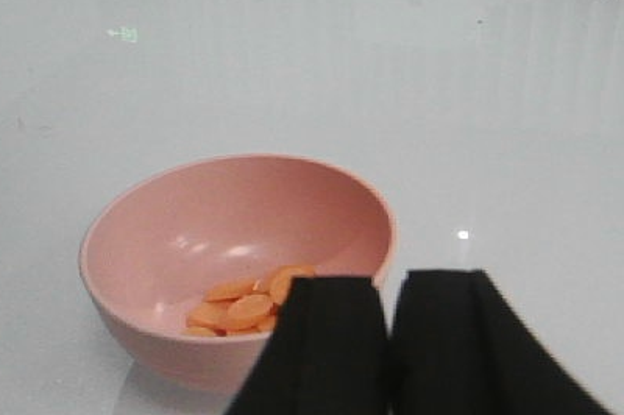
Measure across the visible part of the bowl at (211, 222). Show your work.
Actual size ≈ 13.2 cm
Opposite edges: (116, 337), (346, 171)
Apparent size = √((346 - 116)² + (337 - 171)²) = 284 px
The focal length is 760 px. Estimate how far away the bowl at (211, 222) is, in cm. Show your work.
Depth = focal length · actual size / apparent size = 760 · 13.2 / 284 = 35.3 cm
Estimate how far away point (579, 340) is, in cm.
35.4
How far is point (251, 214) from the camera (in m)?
0.395
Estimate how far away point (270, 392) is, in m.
0.087
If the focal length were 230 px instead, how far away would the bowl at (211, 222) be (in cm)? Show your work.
Depth = focal length · actual size / apparent size = 230 · 13.2 / 284 = 10.7 cm
